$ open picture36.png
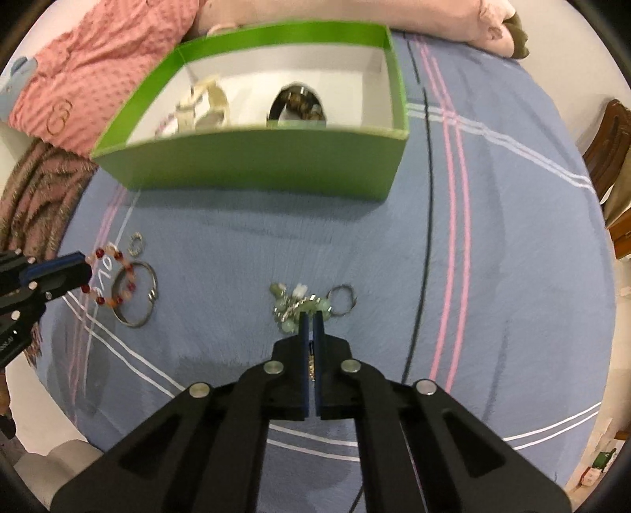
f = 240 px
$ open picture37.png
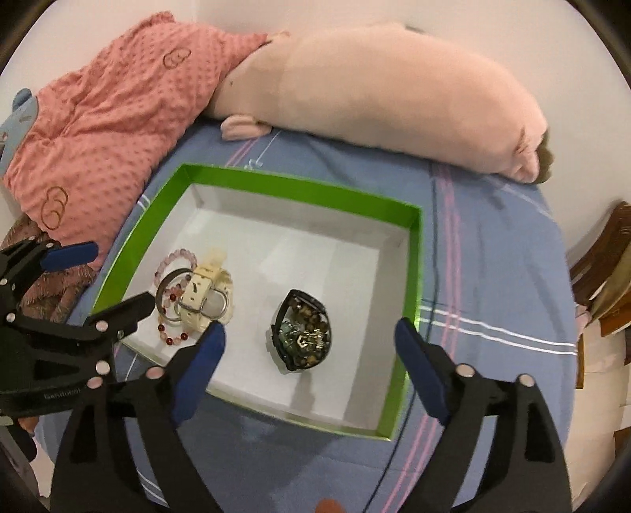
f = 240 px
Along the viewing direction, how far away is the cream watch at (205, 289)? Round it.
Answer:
Roughly 19 cm.
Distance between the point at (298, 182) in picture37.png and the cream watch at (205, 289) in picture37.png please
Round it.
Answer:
Around 14 cm, point to point.
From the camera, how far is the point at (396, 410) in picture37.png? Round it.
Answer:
14 cm from the camera.
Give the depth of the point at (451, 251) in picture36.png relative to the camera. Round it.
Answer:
Estimated at 17 cm.
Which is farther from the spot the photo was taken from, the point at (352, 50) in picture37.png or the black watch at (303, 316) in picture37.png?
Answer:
The point at (352, 50) in picture37.png is farther.
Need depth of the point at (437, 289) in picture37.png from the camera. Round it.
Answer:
Its depth is about 25 cm.
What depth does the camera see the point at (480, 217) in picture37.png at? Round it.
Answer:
Somewhere near 32 cm.
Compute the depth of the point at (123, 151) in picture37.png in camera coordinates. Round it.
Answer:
Depth: 27 cm.
